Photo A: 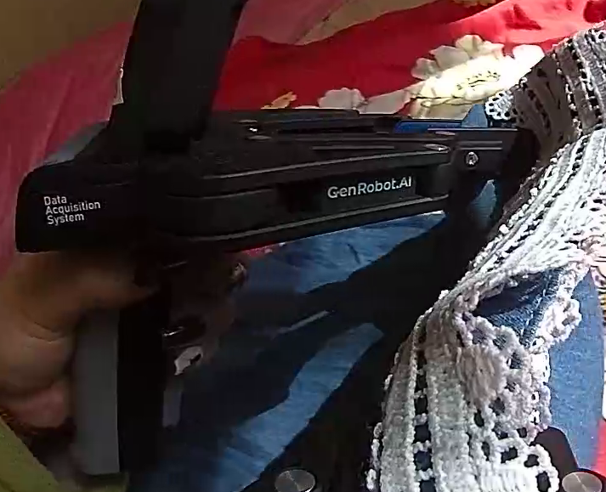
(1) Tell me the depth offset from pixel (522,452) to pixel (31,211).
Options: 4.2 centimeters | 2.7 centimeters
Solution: 4.2 centimeters
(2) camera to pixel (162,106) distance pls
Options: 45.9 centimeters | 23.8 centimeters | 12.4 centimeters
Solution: 12.4 centimeters
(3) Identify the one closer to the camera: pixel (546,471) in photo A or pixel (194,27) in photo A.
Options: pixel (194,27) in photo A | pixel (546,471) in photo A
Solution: pixel (546,471) in photo A
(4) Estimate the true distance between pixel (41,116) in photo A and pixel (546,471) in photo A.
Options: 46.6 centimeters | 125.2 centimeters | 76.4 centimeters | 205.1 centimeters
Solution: 76.4 centimeters
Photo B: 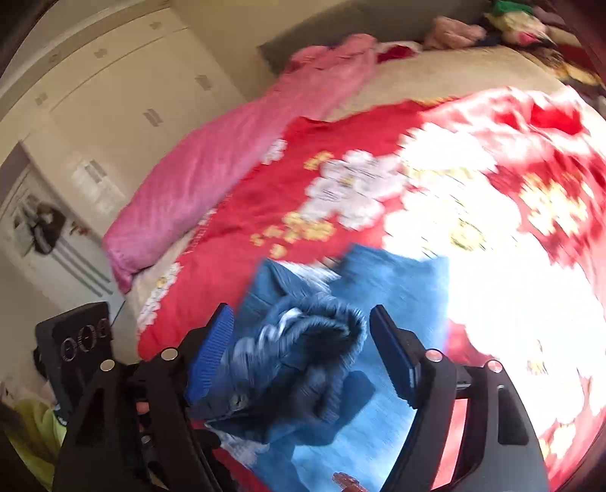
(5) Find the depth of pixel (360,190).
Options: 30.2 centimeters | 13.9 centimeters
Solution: 30.2 centimeters
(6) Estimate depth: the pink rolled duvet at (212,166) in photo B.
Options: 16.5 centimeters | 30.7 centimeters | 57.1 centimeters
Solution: 57.1 centimeters
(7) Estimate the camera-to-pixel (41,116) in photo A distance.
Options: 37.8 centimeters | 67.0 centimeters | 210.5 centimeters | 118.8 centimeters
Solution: 67.0 centimeters
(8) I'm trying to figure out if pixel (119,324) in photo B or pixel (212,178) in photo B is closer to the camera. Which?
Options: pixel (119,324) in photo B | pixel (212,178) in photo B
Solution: pixel (212,178) in photo B
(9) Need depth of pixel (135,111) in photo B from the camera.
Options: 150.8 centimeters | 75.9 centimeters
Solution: 150.8 centimeters
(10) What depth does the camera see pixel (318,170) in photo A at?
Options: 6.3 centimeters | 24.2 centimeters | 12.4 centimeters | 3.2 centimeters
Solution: 12.4 centimeters
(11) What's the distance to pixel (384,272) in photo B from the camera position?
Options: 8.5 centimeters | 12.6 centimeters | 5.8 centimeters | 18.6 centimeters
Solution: 18.6 centimeters
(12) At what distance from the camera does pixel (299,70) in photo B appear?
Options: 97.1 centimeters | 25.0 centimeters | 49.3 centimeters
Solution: 97.1 centimeters
